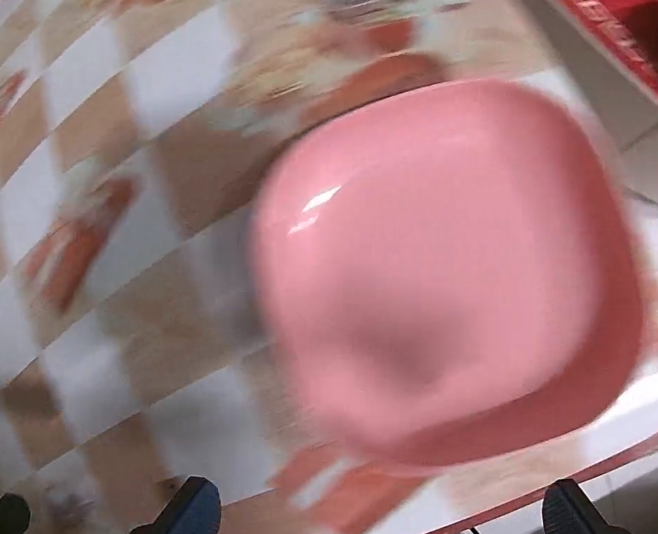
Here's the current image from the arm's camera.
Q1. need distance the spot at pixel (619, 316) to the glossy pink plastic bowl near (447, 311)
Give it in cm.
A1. 7.5cm

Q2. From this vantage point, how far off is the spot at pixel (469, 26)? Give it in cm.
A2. 17.4cm

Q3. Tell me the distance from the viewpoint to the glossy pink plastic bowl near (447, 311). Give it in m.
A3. 0.177m

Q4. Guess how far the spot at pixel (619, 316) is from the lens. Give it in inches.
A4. 5.8in

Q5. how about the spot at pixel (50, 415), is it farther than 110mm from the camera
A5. yes

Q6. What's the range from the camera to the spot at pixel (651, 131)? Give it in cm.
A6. 37.8cm

